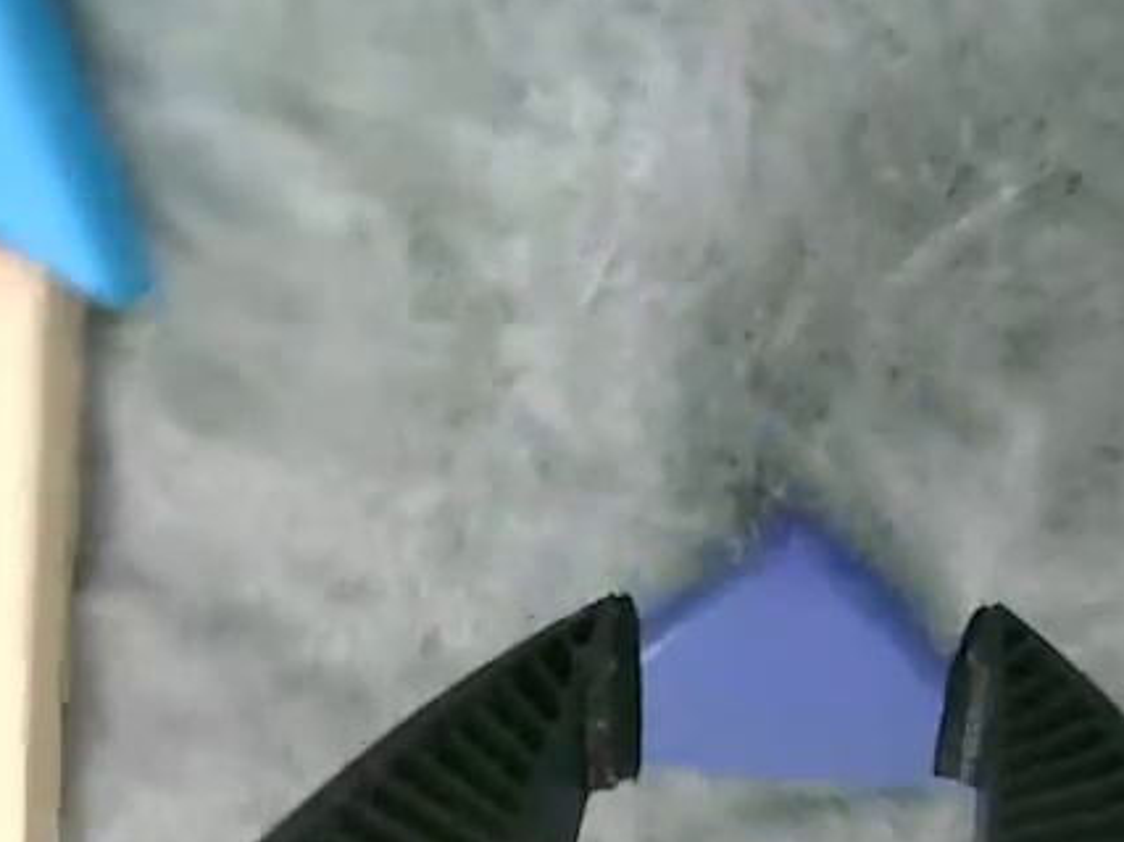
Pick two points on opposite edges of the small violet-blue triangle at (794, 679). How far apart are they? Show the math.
Physical size ≈ 3.2 cm
Edge pixels: (787, 783), (805, 521)
Size in the image = √((805 - 787)² + (783 - 521)²) = 263 px
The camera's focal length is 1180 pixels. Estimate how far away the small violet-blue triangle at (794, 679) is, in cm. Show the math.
Depth = focal length · physical size / size in the image = 1180 · 3.2 / 263 = 14.4 cm
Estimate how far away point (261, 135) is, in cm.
12.3
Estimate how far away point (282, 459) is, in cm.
13.6
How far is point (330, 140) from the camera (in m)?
0.123
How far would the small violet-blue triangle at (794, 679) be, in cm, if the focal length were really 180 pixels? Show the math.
Depth = focal length · physical size / size in the image = 180 · 3.2 / 263 = 2.2 cm
